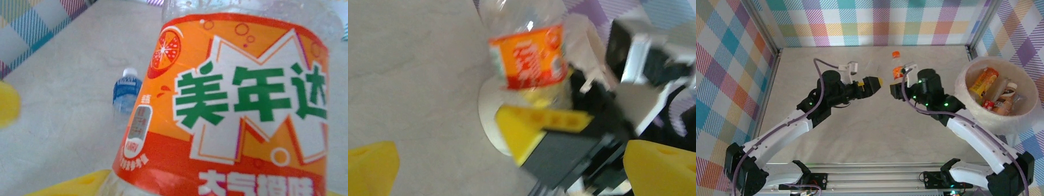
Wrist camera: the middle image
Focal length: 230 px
<question>How far does the label at pixel <526, 57> sit from the gripper fingertips (cm)?</question>
<answer>8.0</answer>
